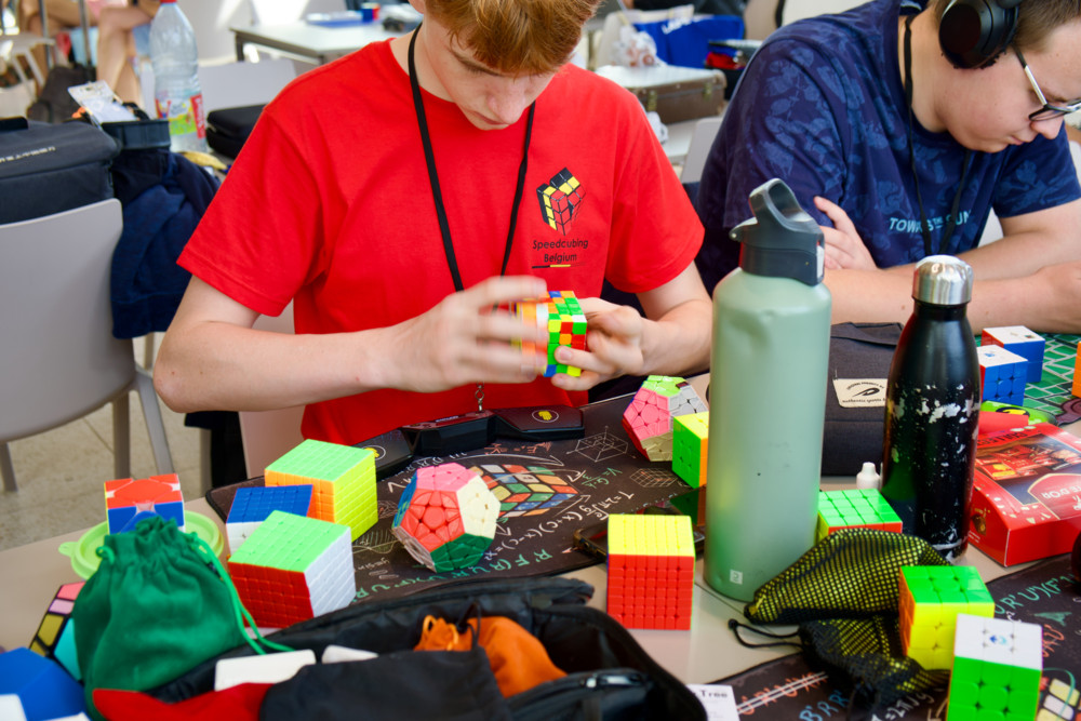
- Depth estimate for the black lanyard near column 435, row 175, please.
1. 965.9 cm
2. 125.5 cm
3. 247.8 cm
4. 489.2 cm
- 2.
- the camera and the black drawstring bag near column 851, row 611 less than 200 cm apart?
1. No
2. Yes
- 2.
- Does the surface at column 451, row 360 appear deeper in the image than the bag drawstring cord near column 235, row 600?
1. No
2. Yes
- 2.
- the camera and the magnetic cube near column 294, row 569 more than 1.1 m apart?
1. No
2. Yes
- 1.
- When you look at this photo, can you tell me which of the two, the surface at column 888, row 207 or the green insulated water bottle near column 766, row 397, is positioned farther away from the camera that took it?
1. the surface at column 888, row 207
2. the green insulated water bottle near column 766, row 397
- 1.
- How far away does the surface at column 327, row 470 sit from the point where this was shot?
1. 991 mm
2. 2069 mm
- 1.
